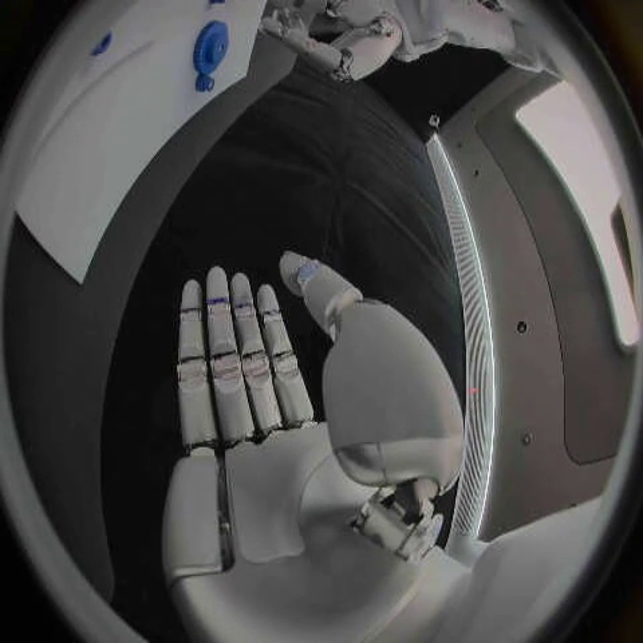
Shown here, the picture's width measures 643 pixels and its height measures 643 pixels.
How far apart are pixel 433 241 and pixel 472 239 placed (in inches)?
24.31

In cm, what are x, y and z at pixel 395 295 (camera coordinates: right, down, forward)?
(42.4, -11.0, 90.3)

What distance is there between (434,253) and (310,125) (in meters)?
1.204

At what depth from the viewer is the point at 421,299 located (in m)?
1.018

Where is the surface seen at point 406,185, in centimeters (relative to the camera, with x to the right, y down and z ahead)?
(78.6, -94.5, 128.9)

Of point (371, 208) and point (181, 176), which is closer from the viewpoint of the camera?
point (181, 176)

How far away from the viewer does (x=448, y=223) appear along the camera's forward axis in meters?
1.634

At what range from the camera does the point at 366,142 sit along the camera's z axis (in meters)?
1.155

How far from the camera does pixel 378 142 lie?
1256 mm

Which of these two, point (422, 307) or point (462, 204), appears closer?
point (422, 307)

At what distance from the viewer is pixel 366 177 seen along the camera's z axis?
40.29 inches

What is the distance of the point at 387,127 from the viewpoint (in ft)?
4.883

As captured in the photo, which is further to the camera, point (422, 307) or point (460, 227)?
point (460, 227)

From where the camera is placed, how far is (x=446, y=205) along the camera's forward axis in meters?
1.683

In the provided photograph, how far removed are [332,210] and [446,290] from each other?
108.1 centimetres

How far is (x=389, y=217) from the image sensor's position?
1.032 m

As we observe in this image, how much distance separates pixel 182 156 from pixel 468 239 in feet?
7.215

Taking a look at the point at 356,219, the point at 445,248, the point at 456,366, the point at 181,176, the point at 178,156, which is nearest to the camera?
the point at 178,156

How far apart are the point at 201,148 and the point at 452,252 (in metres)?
2.038

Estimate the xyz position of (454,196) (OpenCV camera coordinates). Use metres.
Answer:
(1.675, -1.210, 1.601)

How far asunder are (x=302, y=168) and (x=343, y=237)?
0.362 metres

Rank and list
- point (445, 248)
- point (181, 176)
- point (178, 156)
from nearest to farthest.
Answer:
point (178, 156), point (181, 176), point (445, 248)

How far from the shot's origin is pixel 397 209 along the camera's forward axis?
110.8cm
